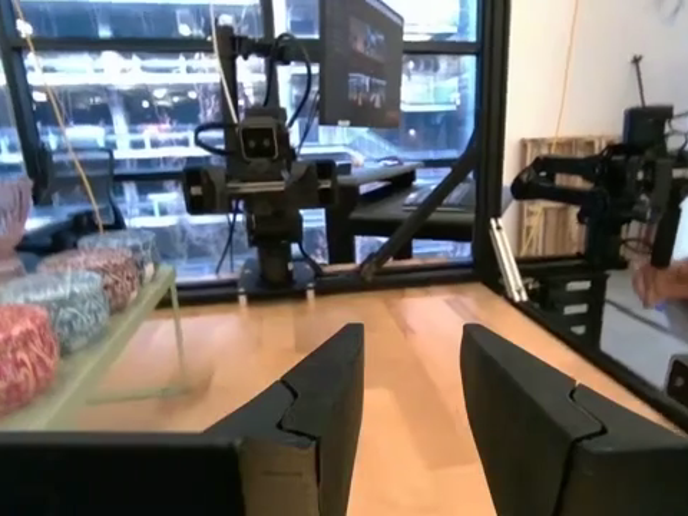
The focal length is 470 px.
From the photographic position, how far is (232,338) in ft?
2.098

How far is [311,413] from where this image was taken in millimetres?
64

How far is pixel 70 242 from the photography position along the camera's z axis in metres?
2.183

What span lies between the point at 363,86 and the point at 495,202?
0.706m

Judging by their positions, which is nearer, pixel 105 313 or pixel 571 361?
pixel 105 313

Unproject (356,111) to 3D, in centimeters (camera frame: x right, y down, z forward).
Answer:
(3.6, -41.7, 132.2)

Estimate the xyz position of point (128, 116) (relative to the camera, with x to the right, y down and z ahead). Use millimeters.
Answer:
(-1415, -929, 3122)

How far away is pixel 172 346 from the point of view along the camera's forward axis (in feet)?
2.044

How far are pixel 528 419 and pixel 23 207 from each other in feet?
1.555

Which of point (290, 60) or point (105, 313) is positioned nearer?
point (105, 313)

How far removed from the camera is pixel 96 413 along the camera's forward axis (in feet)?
1.560

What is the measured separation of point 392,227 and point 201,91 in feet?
8.163

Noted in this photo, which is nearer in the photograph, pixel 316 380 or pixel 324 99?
pixel 316 380

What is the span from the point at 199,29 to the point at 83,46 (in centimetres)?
73.3

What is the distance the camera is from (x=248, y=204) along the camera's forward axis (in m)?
0.604

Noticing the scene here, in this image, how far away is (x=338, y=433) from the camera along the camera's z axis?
0.232ft

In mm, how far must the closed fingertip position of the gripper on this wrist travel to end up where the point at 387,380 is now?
421

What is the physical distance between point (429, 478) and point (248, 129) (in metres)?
0.451

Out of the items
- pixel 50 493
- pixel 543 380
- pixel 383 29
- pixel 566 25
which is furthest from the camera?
pixel 566 25

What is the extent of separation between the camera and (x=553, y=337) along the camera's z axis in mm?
598

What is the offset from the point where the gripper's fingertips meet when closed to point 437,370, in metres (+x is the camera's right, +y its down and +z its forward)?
(0.093, 0.109, 0.420)

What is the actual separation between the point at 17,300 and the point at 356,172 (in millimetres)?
1131

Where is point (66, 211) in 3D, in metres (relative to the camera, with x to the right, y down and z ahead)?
(-1.349, -0.227, 2.322)

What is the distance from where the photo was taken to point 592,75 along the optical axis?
3.158 m

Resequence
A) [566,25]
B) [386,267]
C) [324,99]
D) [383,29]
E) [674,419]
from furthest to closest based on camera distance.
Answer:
[566,25], [383,29], [324,99], [386,267], [674,419]

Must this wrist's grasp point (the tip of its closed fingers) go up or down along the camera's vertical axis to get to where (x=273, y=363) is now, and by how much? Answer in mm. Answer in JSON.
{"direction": "down", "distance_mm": 107}

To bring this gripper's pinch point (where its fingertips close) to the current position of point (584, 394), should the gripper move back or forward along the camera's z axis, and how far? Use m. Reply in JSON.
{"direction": "back", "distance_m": 0.040}
